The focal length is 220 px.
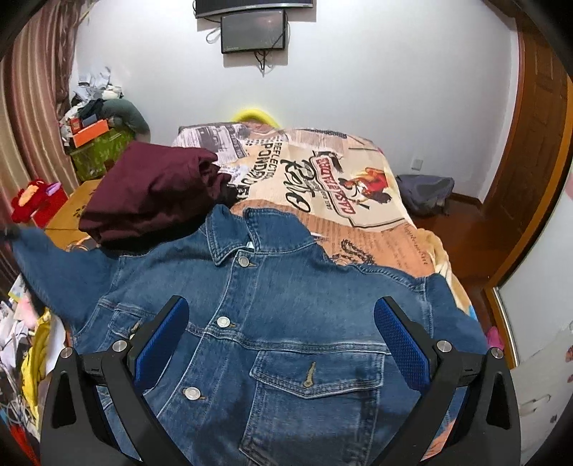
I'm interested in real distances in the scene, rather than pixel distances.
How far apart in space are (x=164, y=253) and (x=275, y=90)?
1276 mm

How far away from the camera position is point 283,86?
1140 mm

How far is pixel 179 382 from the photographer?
17.7 centimetres

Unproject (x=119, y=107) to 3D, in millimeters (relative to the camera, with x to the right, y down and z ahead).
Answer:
(-1097, -894, 1011)

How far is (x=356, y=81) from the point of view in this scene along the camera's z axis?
3.459ft

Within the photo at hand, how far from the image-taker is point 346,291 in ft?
0.89

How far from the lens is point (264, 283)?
29.9 centimetres

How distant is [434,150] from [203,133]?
1570 millimetres

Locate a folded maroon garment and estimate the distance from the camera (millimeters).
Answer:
[154,194], 295 millimeters

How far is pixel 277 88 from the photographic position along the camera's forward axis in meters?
1.15

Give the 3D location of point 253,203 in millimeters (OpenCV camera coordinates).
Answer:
(-51, -67, 431)

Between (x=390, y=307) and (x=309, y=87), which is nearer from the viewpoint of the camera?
(x=390, y=307)

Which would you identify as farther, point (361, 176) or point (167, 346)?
point (361, 176)

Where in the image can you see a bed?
(376, 229)

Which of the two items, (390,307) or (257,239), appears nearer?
(390,307)

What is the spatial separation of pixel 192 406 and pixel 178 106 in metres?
1.66

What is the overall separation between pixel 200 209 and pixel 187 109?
4.425 ft

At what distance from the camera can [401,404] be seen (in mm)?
130

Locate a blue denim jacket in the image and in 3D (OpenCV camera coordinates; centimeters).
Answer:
(287, 323), at (0.9, 9.9, 24.2)

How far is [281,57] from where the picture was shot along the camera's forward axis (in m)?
1.00
